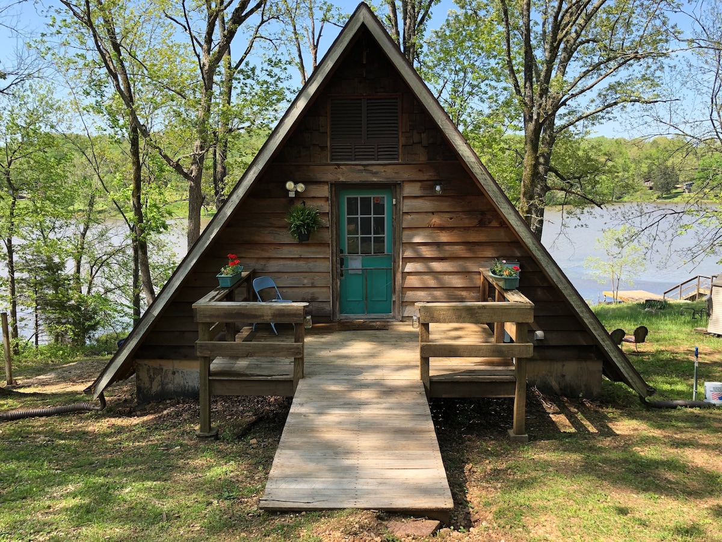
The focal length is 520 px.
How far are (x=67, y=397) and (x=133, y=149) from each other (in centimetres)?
808

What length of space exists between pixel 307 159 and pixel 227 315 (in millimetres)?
2914

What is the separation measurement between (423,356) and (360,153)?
3.37m

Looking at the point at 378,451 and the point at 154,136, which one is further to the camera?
the point at 154,136

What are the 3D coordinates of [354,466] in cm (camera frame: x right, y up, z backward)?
(-6, -167, -449)

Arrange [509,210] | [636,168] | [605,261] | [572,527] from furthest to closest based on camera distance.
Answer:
[605,261]
[636,168]
[509,210]
[572,527]

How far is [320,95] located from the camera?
25.1 ft

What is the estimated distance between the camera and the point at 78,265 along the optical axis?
18109 mm

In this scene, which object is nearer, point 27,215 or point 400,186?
point 400,186

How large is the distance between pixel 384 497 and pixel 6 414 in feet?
20.1

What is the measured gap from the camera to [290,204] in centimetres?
779

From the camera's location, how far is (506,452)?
5594mm

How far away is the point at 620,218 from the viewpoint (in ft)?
44.6

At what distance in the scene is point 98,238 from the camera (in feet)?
64.7

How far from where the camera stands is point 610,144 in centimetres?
2881

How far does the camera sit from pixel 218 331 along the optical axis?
670cm

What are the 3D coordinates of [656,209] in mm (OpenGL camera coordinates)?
(6787, 1418, -12062)

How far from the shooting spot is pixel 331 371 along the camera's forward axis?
625cm

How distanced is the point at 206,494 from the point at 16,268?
47.5 feet

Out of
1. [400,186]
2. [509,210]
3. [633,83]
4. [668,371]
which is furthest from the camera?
[633,83]

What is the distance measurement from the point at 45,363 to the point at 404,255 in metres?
10.7

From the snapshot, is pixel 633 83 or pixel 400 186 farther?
pixel 633 83

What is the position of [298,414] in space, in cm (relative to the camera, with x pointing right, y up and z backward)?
(-64, -146, -533)
